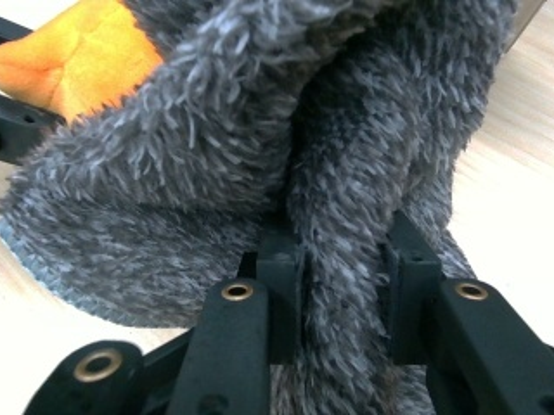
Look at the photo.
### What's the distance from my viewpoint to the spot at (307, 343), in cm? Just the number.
8.0

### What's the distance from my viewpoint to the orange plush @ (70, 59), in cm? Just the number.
10.3

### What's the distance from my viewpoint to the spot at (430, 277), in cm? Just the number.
7.2

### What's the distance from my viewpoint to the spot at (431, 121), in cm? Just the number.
8.6

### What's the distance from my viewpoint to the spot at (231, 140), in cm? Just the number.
7.6

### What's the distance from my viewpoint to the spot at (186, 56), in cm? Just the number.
7.1

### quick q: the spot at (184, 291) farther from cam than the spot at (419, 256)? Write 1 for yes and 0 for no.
1

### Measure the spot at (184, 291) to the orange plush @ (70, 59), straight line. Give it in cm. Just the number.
6.9

